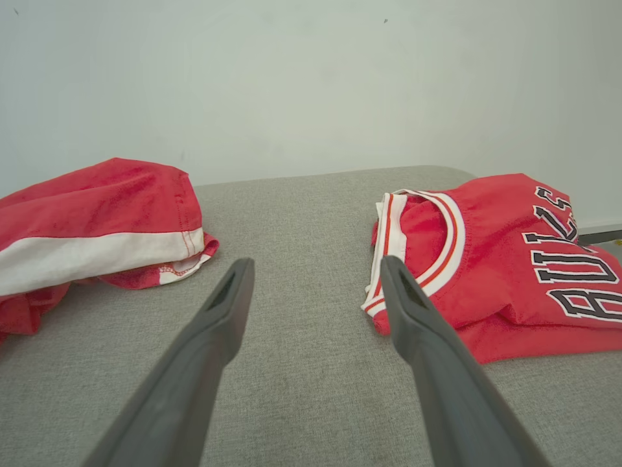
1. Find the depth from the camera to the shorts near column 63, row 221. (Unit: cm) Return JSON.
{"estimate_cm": 23.0}
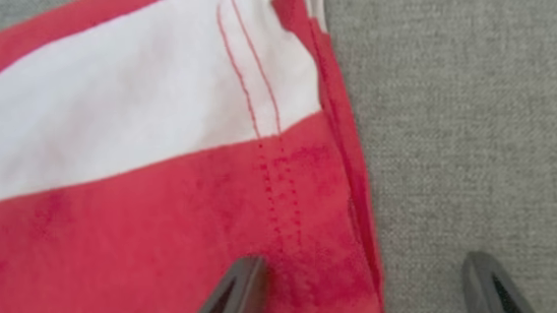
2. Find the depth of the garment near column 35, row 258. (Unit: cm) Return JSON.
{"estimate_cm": 13.4}
